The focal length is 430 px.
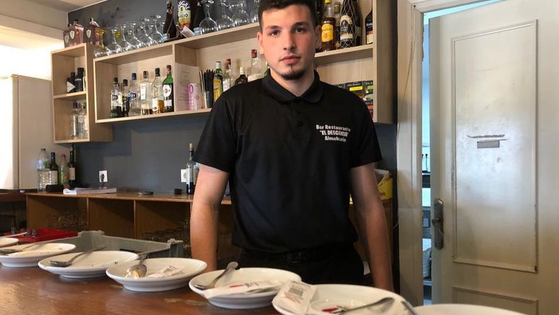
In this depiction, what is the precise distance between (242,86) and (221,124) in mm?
178

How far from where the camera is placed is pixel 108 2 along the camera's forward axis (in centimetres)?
372

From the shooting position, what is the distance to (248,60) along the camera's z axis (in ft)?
9.42

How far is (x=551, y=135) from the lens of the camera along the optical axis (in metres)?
2.01

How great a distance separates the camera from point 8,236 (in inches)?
67.7

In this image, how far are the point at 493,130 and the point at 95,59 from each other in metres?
2.89

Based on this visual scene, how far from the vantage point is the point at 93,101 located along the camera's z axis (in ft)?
11.5

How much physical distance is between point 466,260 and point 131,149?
263 cm

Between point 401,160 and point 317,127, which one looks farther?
point 401,160

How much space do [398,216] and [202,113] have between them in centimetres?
140

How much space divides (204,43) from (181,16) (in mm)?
245

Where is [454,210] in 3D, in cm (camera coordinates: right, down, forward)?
(95, 29, 232)

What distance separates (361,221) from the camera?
1528mm

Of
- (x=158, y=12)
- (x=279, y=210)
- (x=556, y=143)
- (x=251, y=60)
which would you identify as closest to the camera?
(x=279, y=210)

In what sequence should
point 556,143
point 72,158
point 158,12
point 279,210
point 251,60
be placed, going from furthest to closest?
point 72,158 > point 158,12 > point 251,60 > point 556,143 > point 279,210

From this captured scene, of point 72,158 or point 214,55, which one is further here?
point 72,158

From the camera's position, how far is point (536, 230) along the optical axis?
2062 millimetres

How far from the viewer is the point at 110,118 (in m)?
3.37

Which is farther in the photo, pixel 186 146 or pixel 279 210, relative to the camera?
pixel 186 146

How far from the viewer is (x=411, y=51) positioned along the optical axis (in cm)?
228

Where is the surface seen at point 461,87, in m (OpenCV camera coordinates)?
(0.97, -0.38, 2.30)

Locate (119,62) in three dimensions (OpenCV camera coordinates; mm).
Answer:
(-1303, -769, 3515)

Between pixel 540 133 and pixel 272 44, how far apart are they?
4.74 ft
